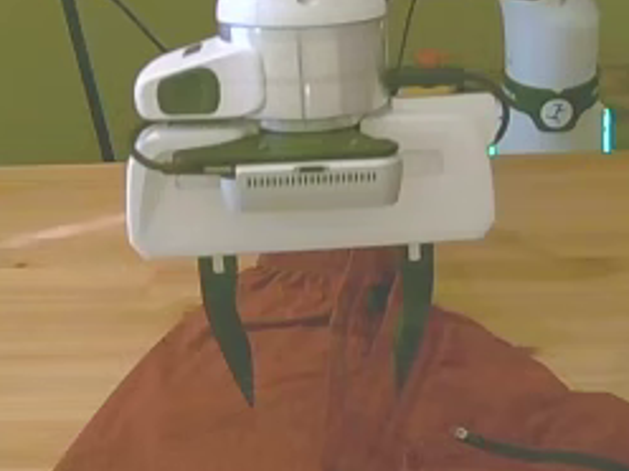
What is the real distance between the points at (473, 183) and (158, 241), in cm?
17.2
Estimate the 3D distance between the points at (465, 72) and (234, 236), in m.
0.152
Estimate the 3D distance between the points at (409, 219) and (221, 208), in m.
0.101
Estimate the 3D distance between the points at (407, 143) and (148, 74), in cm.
13.7
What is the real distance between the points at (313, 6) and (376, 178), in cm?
10.3
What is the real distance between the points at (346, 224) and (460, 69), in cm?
10.3
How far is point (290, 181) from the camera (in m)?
0.529
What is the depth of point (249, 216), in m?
0.533
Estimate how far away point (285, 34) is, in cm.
47.6
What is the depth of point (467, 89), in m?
0.535
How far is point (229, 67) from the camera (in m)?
0.487
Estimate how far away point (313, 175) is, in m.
0.529
